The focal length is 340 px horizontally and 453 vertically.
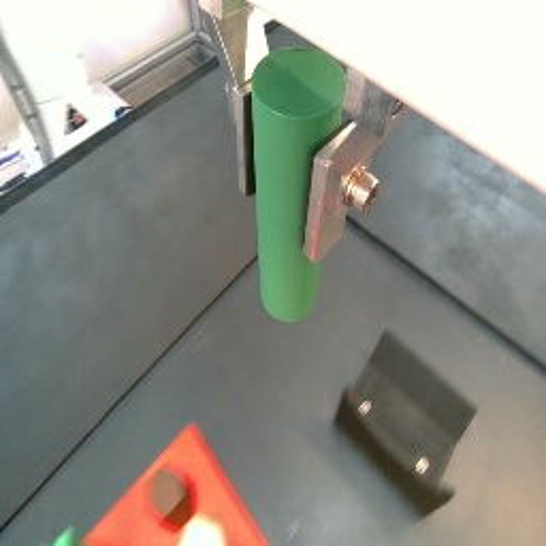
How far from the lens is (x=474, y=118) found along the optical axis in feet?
0.210

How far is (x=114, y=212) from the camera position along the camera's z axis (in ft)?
1.364

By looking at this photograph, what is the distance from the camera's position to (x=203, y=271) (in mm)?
479

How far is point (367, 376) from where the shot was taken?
428 mm

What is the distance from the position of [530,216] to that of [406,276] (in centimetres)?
16.2

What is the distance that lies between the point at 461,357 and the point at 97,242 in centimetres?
48.4

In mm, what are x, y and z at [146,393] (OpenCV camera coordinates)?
(-156, 115, 431)

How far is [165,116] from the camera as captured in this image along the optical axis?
0.446 meters

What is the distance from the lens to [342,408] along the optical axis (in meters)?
0.373

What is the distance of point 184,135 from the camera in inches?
18.16

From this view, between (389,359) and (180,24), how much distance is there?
0.894 meters

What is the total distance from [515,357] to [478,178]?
0.188m

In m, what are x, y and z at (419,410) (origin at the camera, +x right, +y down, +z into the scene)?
(0.186, 0.124, 0.405)

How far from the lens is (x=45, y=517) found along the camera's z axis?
368 millimetres

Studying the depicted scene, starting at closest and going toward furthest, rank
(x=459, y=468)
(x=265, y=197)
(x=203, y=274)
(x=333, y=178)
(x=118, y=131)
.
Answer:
(x=333, y=178) → (x=265, y=197) → (x=459, y=468) → (x=118, y=131) → (x=203, y=274)

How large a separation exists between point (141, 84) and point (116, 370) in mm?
654

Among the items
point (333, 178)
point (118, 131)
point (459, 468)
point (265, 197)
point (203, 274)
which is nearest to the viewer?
point (333, 178)

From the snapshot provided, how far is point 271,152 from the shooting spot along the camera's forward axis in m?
0.129

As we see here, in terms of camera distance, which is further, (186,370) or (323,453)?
(186,370)

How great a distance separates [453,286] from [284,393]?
0.887ft

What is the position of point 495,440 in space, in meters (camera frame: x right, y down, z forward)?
(0.273, 0.147, 0.394)

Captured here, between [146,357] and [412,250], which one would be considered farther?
[412,250]

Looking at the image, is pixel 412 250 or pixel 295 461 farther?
pixel 412 250
